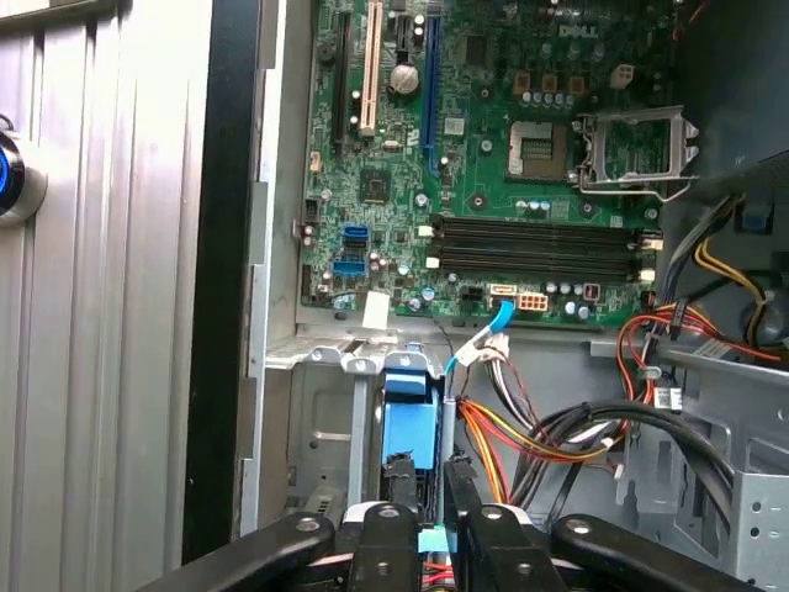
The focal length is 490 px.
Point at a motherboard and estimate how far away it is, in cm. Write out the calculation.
Position in the image: (483, 172)
Edges: (310, 151), (673, 165)
Size in pixels = √((673 - 310)² + (165 - 151)²) = 363 px
Actual size ≈ 24.4 cm
Depth = focal length · actual size / size in pixels = 490 · 24.4 / 363 = 32.9 cm
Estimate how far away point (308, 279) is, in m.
0.34
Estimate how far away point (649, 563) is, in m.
0.09
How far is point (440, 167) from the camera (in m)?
0.34
